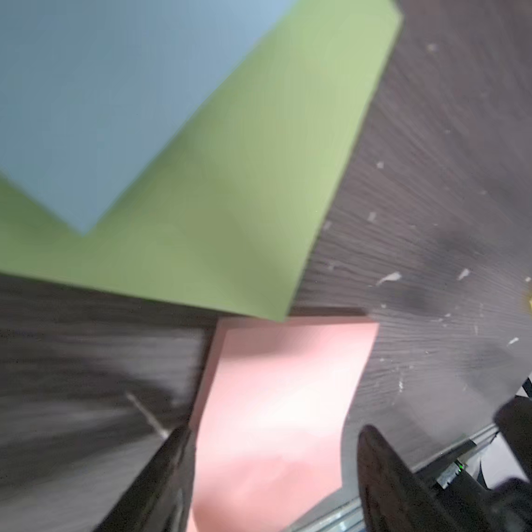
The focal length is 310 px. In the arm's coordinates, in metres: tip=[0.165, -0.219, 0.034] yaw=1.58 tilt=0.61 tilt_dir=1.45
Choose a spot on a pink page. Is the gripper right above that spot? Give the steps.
Pink page: at (280, 379)
Going straight down, the gripper lands at: (246, 412)
Offset right in the picture ≈ 0.014 m
Offset up in the picture ≈ 0.006 m
Picture right, in the arm's axes = (cos(yaw), sin(yaw)) = (cos(1.58), sin(1.58)) = (-0.009, 1.000)
Picture up, in the arm's axes = (-sin(yaw), cos(yaw)) = (-1.000, -0.009)
Move = offset right · picture right + offset up · picture up = 0.014 · (-0.009, 1.000) + 0.006 · (-1.000, -0.009) = (-0.006, 0.014) m
New position = tip + move = (0.165, -0.219) + (-0.006, 0.014) = (0.159, -0.205) m
Distance to move = √((-0.006)² + 0.014²) = 0.015 m
Lined up (within 0.02 m)? 0.015 < 0.02, so yes
